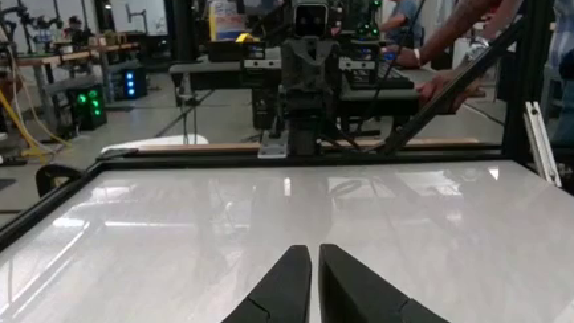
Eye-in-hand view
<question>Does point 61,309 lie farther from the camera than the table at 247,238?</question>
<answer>no</answer>
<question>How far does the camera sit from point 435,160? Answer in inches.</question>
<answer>29.3 in</answer>
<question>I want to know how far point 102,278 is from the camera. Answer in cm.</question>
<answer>42.2 cm</answer>
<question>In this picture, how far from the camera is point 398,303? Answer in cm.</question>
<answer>7.2 cm</answer>
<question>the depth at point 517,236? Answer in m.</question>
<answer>0.479 m</answer>
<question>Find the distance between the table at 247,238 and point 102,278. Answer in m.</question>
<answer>0.162 m</answer>
